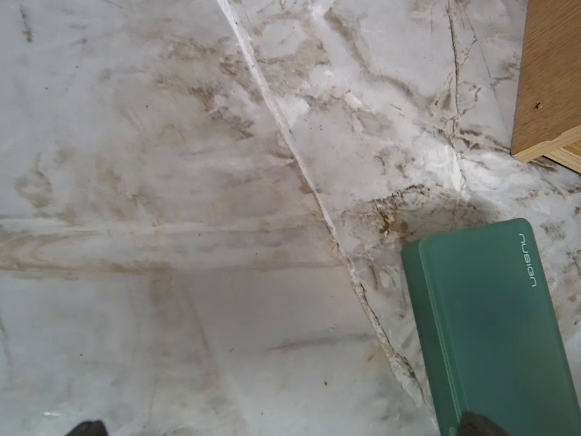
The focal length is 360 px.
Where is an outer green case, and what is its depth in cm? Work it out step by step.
Position in the image: (478, 289)
Opposite edges: (432, 393), (566, 360)
Span in pixels = sqrt((566 - 432)^2 + (393 - 360)^2) = 138 px
True span ≈ 7.1 cm
Depth = focal length * true span / span in pixels = 360 * 7.1 / 138 = 18.5 cm
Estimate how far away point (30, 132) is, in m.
0.16
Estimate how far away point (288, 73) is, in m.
0.20
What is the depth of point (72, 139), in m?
0.17
